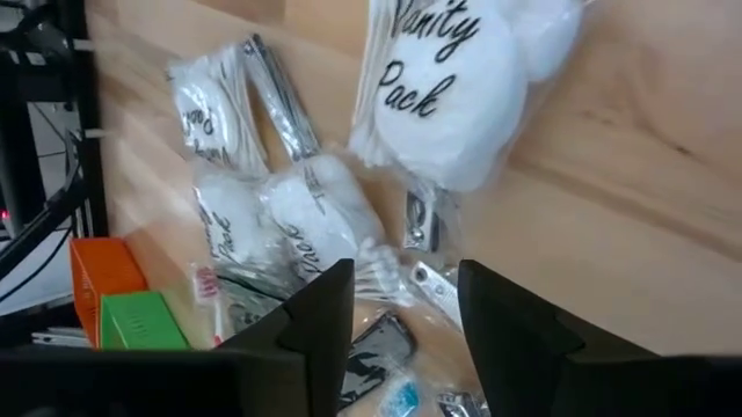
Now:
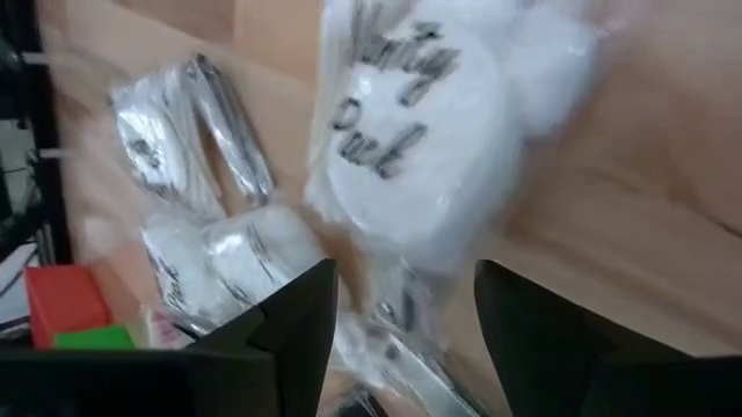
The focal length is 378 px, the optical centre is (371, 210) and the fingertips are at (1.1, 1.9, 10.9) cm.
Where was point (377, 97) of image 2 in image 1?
[416, 58]
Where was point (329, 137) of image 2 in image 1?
[375, 92]
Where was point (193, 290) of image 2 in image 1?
[243, 239]
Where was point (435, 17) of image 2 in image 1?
out of view
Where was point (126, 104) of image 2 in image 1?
[186, 79]
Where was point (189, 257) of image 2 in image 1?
[240, 209]
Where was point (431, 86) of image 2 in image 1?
[459, 46]
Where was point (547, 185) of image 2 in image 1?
[546, 123]
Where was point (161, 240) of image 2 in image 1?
[214, 196]
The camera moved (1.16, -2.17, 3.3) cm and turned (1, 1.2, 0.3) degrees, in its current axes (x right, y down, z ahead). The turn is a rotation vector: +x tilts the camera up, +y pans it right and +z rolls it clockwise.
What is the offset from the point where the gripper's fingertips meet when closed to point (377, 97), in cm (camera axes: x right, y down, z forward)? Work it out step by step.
Same point in image 1: (416, 58)
Lens distortion: small
Without the rotation = (416, 58) rotated by (-1, -1.2, -0.3) degrees = (407, 66)
Disparity in y = 66 − 97 = -31 px
Pixels from centre = 66 − 210 = -144 px
Depth = (focal length × move down − pixels from centre × move ahead) ÷ disparity = (378 × (-2.17) − (-144) × 3.3) ÷ (-31) = (-820.26 − (-475.2)) ÷ (-31) = -345.06 ÷ (-31) = 11.1 cm
Right of the camera = (x − centre x) × depth ÷ focal length = (377 − 371) × 11.1 ÷ 378 = 0.2 cm
Down from the camera = (y − centre y) × depth ÷ focal length = (97 − 210) × 11.1 ÷ 378 = -3.3 cm
Offset = (right, down, depth) − fingertips = (0.2, -3.3, 11.1) − (1.1, 1.9, 10.9) = (-0.9, -5.2, 0.2) cm
Between the fingers? no
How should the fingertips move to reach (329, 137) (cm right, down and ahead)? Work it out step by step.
Same point in image 1: (375, 92)
Lens distortion: small
Without the rotation = (375, 92) rotated by (-1, -1.2, -0.3) degrees = (366, 99)
Disparity in y = 99 − 137 = -38 px
Pixels from centre = 99 − 210 = -111 px
Depth = (focal length × move down − pixels from centre × move ahead) ÷ disparity = (378 × (-2.17) − (-111) × 3.3) ÷ (-38) = (-820.26 − (-366.3)) ÷ (-38) = -453.96 ÷ (-38) = 11.9 cm
Right of the camera = (x − centre x) × depth ÷ focal length = (329 − 371) × 11.9 ÷ 378 = -1.3 cm
Down from the camera = (y − centre y) × depth ÷ focal length = (137 − 210) × 11.9 ÷ 378 = -2.3 cm
Offset = (right, down, depth) − fingertips = (-1.3, -2.3, 11.9) − (1.1, 1.9, 10.9) = (-2.4, -4.2, 1.0) cm
Between the fingers? no
